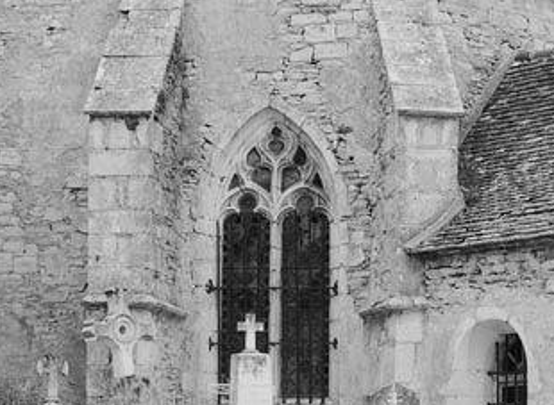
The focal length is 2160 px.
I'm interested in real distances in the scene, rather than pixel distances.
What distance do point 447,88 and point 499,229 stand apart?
6.28 ft

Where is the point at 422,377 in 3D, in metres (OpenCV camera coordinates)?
(1.49, 1.79, 22.04)

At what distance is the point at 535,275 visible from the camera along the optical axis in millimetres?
21260

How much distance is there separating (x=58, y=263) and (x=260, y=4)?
364cm

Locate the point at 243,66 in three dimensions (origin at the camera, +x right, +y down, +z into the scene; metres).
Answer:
(-0.37, -1.51, 23.90)

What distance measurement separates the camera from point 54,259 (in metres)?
23.9

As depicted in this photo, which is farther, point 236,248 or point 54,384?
point 236,248

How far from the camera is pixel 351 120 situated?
77.7ft

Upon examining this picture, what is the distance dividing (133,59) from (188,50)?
1.06 meters

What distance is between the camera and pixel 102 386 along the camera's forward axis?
22008mm

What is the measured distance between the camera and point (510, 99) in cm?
2379

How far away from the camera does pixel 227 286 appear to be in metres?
24.0

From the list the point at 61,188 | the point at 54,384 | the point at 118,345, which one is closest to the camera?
the point at 118,345

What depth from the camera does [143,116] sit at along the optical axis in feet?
73.5

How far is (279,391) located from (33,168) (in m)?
3.70

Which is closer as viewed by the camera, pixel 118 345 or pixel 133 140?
pixel 118 345

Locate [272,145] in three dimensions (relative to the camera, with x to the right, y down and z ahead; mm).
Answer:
(-50, -640, 24120)

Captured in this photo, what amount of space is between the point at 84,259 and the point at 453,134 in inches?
171

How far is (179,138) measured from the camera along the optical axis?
932 inches

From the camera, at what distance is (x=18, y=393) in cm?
2245

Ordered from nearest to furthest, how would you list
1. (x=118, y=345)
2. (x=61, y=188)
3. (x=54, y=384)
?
1. (x=118, y=345)
2. (x=54, y=384)
3. (x=61, y=188)

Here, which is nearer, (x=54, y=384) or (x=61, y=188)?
(x=54, y=384)

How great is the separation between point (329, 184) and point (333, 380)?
2.16 meters
